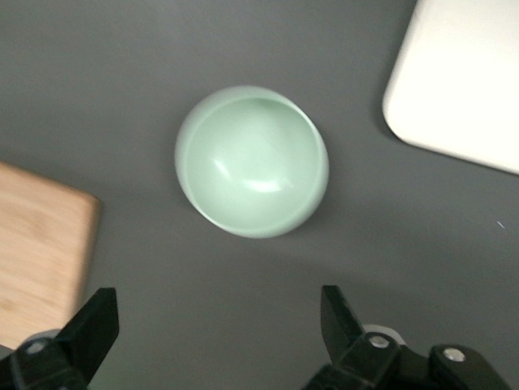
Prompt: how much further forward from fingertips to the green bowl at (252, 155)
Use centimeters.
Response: About 20.6 cm

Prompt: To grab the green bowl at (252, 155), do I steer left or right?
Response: Right

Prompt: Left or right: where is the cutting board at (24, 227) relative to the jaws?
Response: Left

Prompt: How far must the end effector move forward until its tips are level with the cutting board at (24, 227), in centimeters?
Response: About 24.9 cm

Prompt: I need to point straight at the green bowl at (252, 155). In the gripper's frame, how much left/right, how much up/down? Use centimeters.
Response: 2.1 cm right, 6.7 cm up

